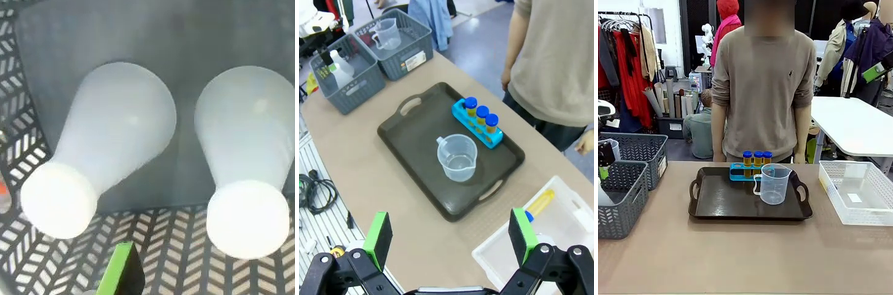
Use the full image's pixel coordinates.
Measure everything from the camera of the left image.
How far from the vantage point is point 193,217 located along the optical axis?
0.303m

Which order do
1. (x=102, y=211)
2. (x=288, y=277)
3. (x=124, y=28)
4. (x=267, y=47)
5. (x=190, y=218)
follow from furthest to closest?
(x=102, y=211) > (x=190, y=218) > (x=124, y=28) > (x=267, y=47) > (x=288, y=277)

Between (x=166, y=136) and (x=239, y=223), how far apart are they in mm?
132

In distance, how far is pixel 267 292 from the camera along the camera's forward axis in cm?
20.7

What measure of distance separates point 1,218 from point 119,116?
127 millimetres

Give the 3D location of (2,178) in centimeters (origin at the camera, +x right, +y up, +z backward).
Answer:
(-11.5, -2.4, -26.5)

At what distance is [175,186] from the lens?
1.031 feet

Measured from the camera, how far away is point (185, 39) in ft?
0.844

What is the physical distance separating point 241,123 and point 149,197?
0.491 feet

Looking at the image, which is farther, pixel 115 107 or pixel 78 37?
pixel 78 37

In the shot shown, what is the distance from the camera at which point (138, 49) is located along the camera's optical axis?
26.9 cm

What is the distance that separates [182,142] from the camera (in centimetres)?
29.4

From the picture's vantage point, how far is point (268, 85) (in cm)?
23.3

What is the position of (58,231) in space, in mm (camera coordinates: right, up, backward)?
(-46, -42, -175)

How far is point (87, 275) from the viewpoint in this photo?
0.877 ft

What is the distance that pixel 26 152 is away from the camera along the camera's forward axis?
0.298 meters

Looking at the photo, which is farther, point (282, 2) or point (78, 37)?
point (78, 37)

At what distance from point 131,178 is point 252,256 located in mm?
178

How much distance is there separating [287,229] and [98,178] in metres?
0.097

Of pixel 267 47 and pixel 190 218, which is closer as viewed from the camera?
pixel 267 47

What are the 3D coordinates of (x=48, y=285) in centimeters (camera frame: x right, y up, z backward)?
(-8.2, -10.9, -26.4)

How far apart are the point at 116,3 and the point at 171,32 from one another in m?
0.049

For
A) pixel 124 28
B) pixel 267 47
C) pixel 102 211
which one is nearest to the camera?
pixel 267 47
